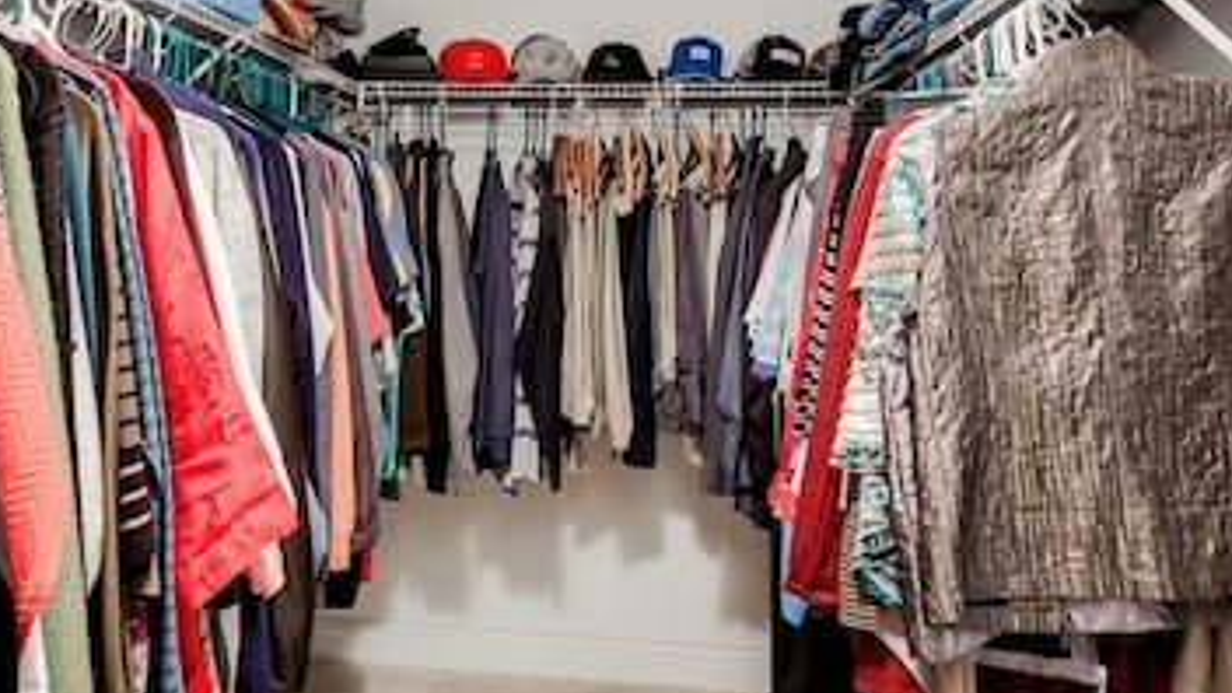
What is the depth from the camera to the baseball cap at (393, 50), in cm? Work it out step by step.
Edge pixels: (360, 57), (434, 57)
Real size parallel to the image plane ~ 21.4 cm
Size in the image = 434 - 360 = 74 px
Focal length ~ 880 px
Distance = focal length * real size / size in the image = 880 * 21.4 / 74 = 254.5 cm
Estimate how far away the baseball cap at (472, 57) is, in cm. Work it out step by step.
Edge pixels: (435, 61), (509, 61)
Real size parallel to the image plane ~ 21.2 cm
Size in the image = 509 - 435 = 74 px
Distance = focal length * real size / size in the image = 880 * 21.2 / 74 = 252.1 cm
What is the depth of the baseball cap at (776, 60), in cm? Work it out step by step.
Edge pixels: (742, 57), (807, 57)
Real size parallel to the image plane ~ 18.2 cm
Size in the image = 807 - 742 = 65 px
Distance = focal length * real size / size in the image = 880 * 18.2 / 65 = 246.4 cm
